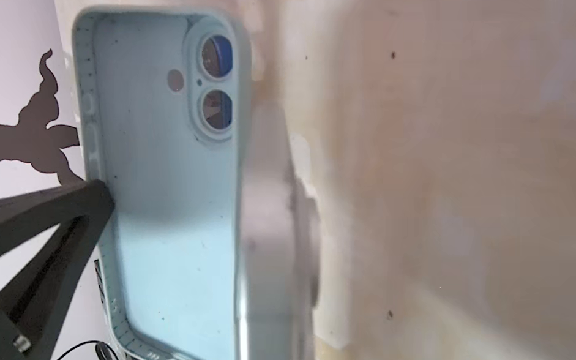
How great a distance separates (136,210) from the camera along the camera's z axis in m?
0.18

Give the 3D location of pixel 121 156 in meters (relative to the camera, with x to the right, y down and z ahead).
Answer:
(-0.071, -0.009, 0.172)

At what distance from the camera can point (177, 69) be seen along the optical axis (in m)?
0.15

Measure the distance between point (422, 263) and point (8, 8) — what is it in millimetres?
660

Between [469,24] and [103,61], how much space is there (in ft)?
0.44

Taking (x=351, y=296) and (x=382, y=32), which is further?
(x=351, y=296)

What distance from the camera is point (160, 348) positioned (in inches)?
7.79

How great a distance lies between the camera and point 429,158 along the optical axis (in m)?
0.11

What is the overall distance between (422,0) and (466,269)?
62 millimetres

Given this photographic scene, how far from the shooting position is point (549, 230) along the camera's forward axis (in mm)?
87

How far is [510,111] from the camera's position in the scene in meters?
0.09

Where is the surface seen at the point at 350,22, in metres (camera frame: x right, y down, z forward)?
(0.017, -0.042, 0.121)

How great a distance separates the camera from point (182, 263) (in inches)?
6.85

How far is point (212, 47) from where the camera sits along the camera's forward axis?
0.467 feet

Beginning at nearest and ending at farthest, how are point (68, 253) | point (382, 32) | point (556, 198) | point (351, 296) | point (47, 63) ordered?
1. point (556, 198)
2. point (382, 32)
3. point (351, 296)
4. point (68, 253)
5. point (47, 63)

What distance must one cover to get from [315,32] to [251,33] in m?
0.04

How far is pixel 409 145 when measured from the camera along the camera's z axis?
11.1 centimetres

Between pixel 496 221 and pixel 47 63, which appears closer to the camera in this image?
pixel 496 221

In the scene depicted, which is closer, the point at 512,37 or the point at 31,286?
the point at 512,37

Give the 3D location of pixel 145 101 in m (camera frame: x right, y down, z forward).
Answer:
(-0.056, -0.028, 0.159)

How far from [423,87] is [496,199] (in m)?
0.03

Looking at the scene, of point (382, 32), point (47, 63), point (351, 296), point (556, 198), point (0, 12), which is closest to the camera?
point (556, 198)
